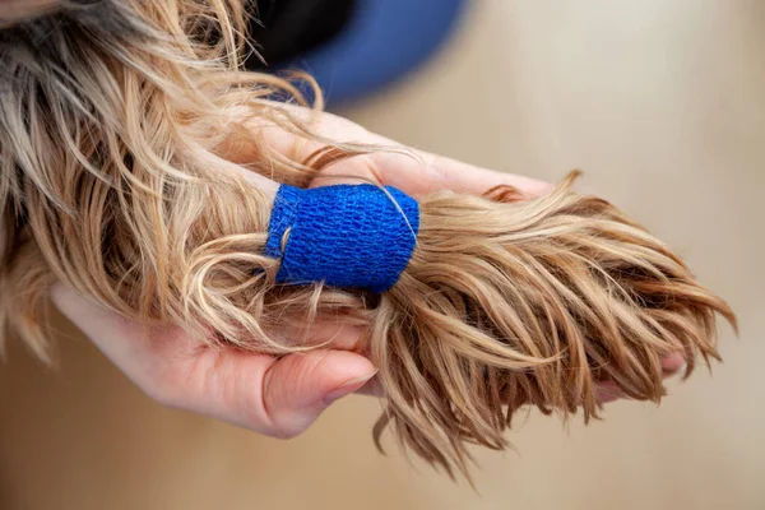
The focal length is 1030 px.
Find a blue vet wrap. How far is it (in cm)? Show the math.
Pixel: (343, 235)
Endpoints: (268, 236), (416, 235)
Size in pixels = sqrt((416 - 268)^2 + (236 - 235)^2) = 148 px
Actual size ≈ 4.8 cm
Depth = focal length * actual size / size in pixels = 1030 * 4.8 / 148 = 33.4 cm
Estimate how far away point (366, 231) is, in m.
0.333
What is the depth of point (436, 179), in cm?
39.7
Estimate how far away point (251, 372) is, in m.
0.362
